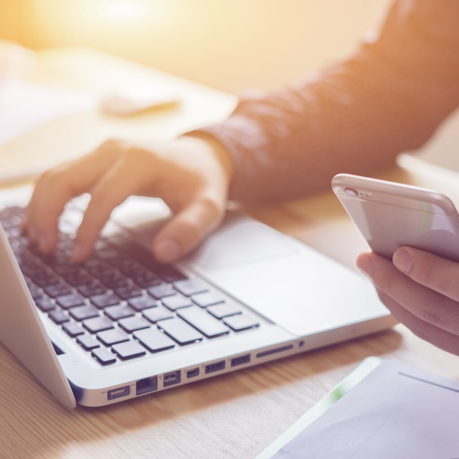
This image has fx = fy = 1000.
Along the camera's viewing axis, the black keyboard key located at x=203, y=322 is 0.605 metres out.
